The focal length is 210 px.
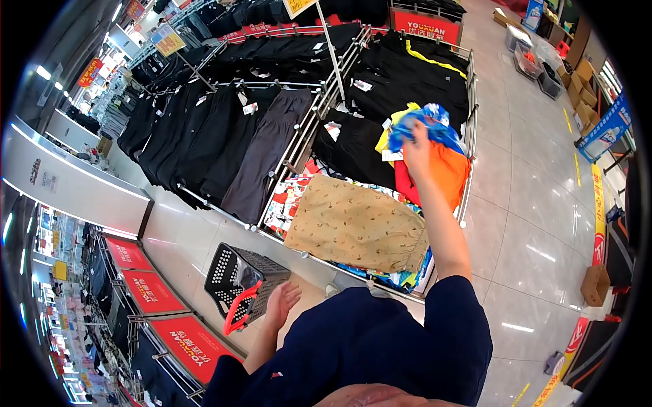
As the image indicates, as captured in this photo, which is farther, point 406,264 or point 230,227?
point 230,227

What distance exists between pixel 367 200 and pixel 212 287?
3.741 feet

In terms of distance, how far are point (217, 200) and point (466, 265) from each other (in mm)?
981

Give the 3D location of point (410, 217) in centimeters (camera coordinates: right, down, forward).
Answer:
(30.4, 4.9, 68.5)

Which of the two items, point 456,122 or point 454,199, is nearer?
point 454,199

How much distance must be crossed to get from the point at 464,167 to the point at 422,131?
1.398 feet

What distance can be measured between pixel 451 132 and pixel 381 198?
0.33 m

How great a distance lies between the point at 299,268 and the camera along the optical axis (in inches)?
60.12

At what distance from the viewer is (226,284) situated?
1.30 meters

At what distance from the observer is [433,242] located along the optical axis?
415mm

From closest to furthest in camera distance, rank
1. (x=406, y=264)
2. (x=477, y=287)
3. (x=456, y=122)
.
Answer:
(x=406, y=264) → (x=456, y=122) → (x=477, y=287)

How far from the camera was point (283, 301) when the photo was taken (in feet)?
1.84

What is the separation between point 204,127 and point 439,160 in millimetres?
1262

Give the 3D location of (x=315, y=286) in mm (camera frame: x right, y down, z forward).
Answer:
(-52, 576, 1388)

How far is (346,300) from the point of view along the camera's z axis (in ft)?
1.74

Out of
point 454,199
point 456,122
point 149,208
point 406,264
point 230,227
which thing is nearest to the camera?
point 406,264

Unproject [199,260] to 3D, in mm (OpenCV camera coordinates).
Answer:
(-1218, 560, 1735)

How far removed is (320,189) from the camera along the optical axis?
750 mm

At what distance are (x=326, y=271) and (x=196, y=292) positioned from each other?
1298 mm

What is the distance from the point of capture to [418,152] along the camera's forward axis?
422 millimetres

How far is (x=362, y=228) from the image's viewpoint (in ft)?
2.37

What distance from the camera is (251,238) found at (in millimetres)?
1624

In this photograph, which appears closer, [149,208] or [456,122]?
[456,122]
